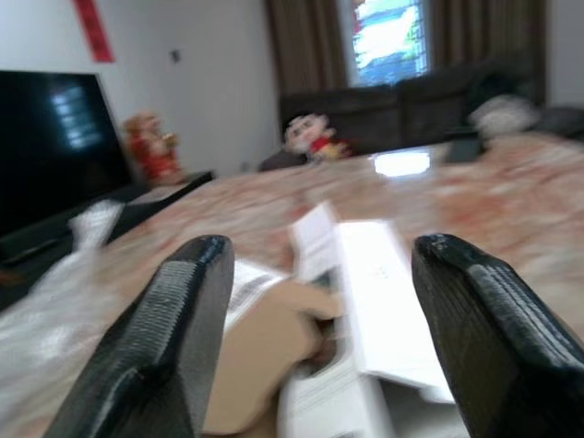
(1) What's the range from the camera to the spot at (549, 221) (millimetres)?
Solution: About 435 mm.
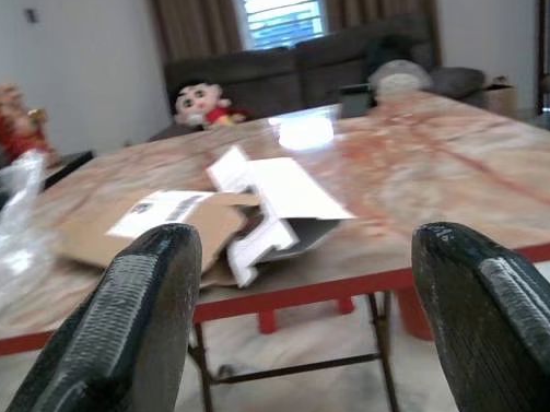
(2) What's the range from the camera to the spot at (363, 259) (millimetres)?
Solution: About 391 mm.
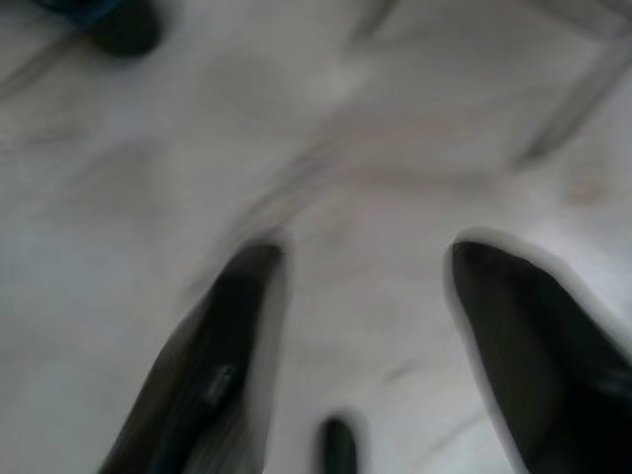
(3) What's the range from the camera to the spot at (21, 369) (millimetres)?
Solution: About 780 mm.
